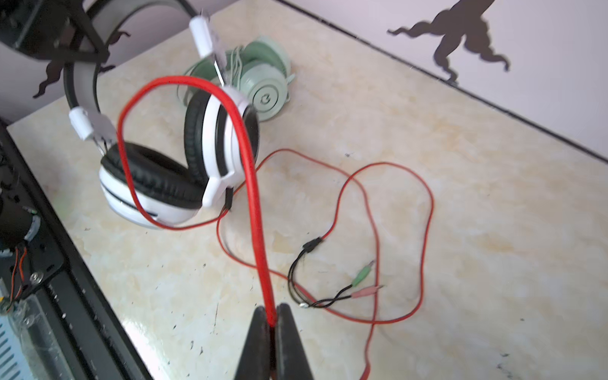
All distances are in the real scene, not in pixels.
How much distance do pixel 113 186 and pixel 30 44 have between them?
116 mm

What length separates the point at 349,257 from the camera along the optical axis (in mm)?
388

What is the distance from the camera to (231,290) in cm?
34.9

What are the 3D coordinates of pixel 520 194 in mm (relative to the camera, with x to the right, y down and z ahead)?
(345, 4, 467)

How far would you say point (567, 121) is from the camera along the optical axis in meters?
0.547

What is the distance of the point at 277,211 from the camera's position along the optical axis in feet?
1.342

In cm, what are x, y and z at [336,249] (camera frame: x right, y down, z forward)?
(4.4, 8.0, 39.1)

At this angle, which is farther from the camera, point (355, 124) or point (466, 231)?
point (355, 124)

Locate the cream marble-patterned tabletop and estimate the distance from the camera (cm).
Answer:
(471, 233), 42.6 cm

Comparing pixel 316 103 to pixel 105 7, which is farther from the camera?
pixel 316 103

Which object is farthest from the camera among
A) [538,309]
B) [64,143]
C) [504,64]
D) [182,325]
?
[504,64]

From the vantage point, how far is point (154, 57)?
556 millimetres

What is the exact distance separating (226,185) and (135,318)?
226 mm

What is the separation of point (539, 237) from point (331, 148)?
0.329m

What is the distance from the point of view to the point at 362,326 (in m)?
0.349

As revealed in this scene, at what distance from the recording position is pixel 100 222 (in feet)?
1.211

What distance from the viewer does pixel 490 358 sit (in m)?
0.351

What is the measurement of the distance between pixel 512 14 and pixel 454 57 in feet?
0.353
